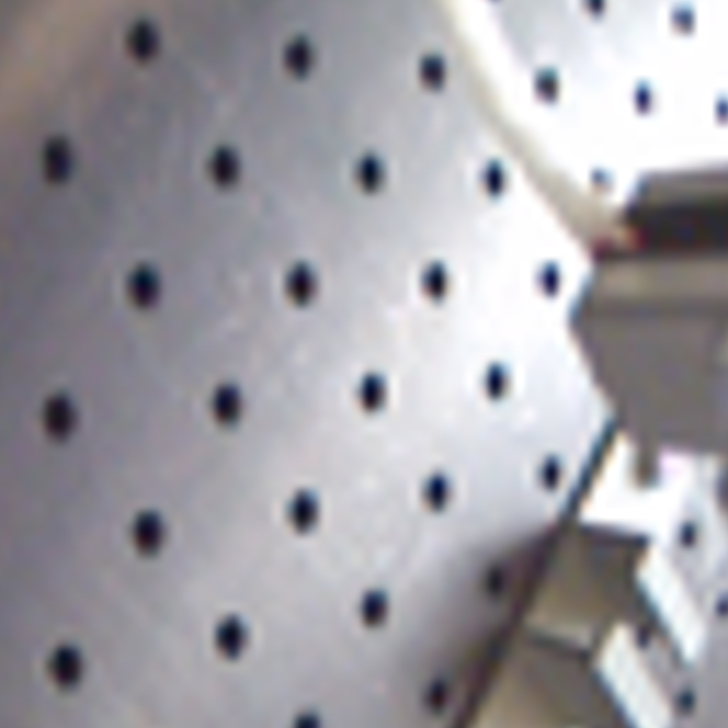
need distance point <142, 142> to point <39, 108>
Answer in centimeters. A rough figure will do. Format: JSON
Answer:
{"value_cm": 2}
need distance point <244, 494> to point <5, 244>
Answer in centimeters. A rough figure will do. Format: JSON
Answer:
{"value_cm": 6}
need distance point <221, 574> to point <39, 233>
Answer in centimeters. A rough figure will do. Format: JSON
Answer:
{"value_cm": 6}
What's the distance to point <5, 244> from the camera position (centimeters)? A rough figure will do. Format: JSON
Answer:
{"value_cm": 21}
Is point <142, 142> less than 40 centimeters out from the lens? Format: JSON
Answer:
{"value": true}
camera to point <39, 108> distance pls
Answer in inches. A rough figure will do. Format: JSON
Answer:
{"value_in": 8}
